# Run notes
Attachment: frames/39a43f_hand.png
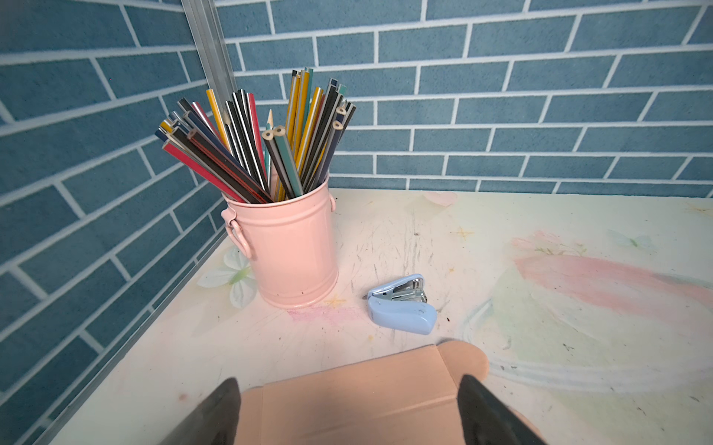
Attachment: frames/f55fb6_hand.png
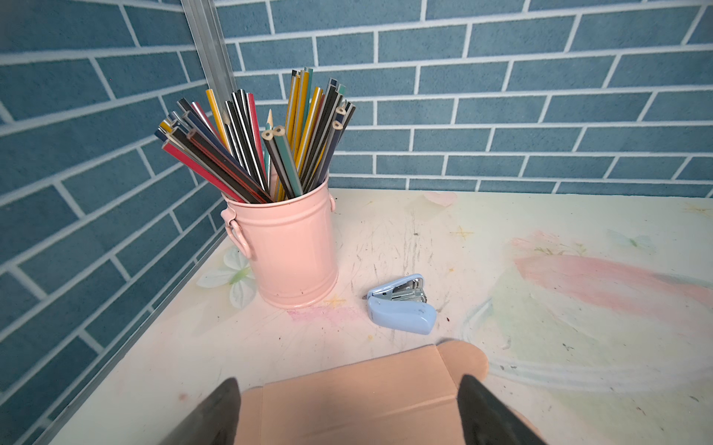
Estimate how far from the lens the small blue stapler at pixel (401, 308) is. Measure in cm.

22.3

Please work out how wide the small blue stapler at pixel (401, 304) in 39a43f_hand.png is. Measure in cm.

5.2

